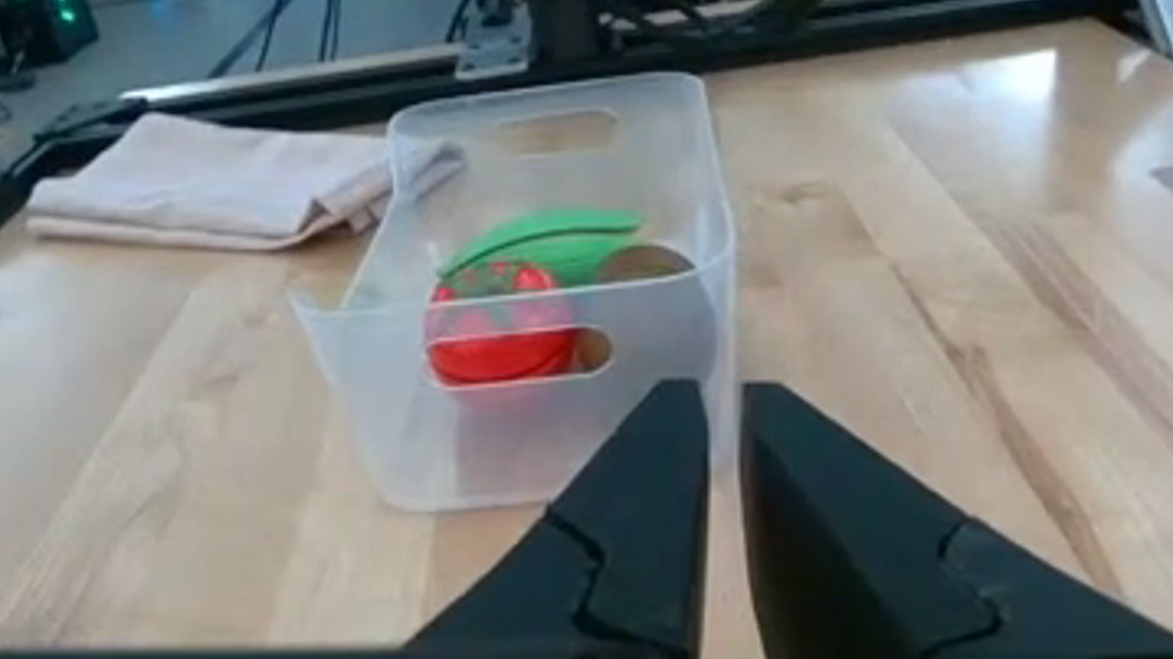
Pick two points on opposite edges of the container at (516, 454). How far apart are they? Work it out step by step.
True size ~ 13.1 cm
Opposite edges: (304, 324), (730, 271)
Apparent size = sqrt((730 - 304)**2 + (324 - 271)**2) = 429 px
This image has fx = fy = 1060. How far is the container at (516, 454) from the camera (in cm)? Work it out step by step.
Distance = focal length * true size / apparent size = 1060 * 13.1 / 429 = 32.4 cm
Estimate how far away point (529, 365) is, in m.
0.336
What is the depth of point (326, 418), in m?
0.414
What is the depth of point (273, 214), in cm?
57.1
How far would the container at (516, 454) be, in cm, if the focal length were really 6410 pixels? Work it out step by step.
Distance = focal length * true size / apparent size = 6410 * 13.1 / 429 = 195.7 cm
